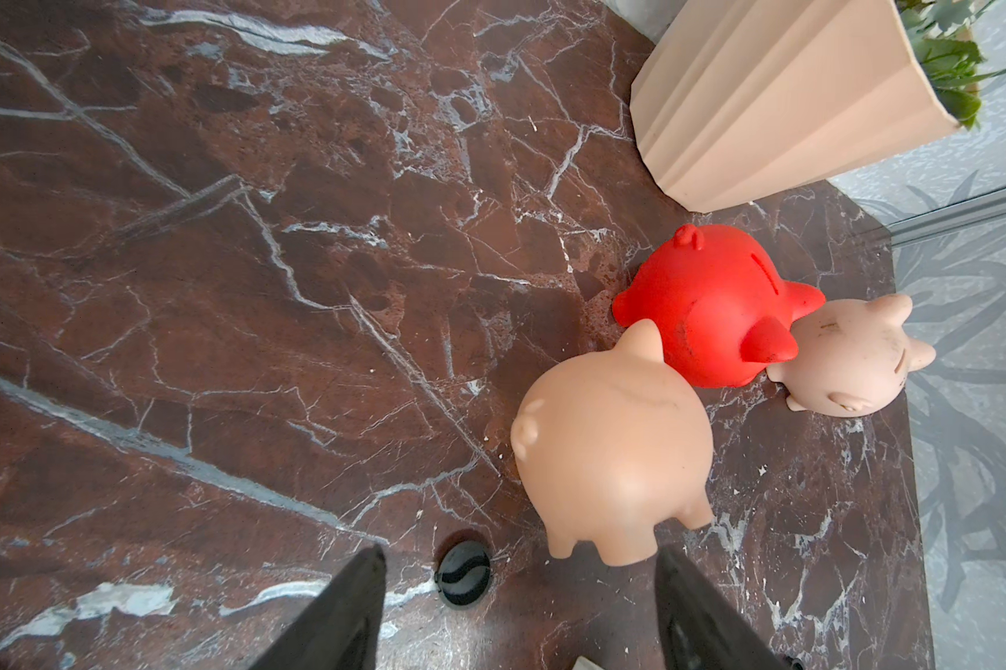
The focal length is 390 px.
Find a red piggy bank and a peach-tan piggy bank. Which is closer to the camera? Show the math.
Red piggy bank: pixel (723, 308), depth: about 25.8 cm
Peach-tan piggy bank: pixel (610, 426), depth: about 19.4 cm
Depths: 19.4 < 25.8
Closer to the camera: peach-tan piggy bank
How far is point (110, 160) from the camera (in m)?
0.183
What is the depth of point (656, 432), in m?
0.196
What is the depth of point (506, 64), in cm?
30.7
